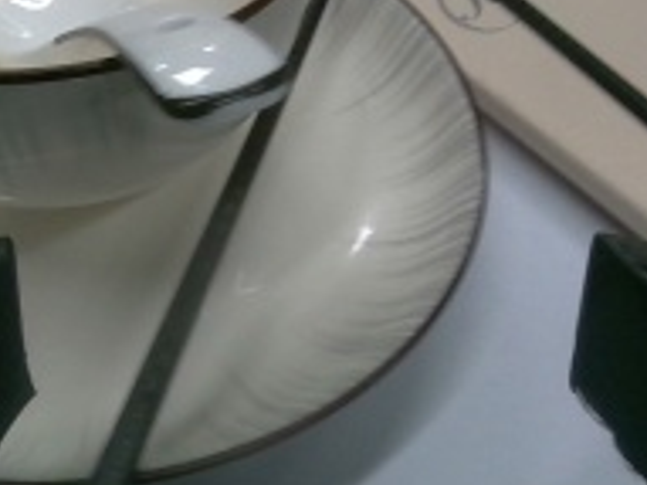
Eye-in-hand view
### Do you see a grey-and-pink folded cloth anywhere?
nope

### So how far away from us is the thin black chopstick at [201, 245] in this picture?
approximately 17.0 centimetres

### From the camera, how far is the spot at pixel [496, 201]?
approximately 20.9 centimetres

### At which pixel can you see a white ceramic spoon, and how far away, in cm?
[103, 28], 11.1 centimetres

